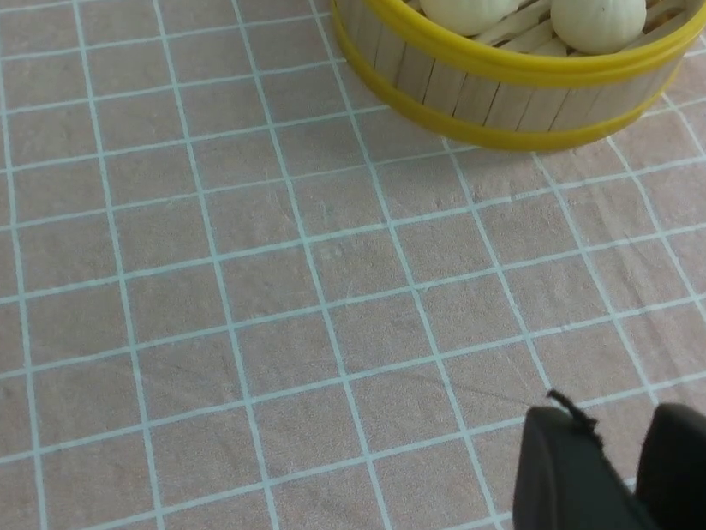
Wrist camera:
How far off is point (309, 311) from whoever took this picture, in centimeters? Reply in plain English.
From where the picture was taken, point (309, 311) is about 38.8 centimeters away.

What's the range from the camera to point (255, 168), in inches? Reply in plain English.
From the lens, point (255, 168) is about 16.8 inches away.

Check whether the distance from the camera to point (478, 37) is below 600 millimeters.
yep

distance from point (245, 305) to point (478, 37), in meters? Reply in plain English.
The estimated distance from point (478, 37) to point (245, 305) is 0.200 meters.

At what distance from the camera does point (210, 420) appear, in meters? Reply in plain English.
The distance from the camera to point (210, 420) is 0.353 meters.

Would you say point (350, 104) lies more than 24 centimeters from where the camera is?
yep

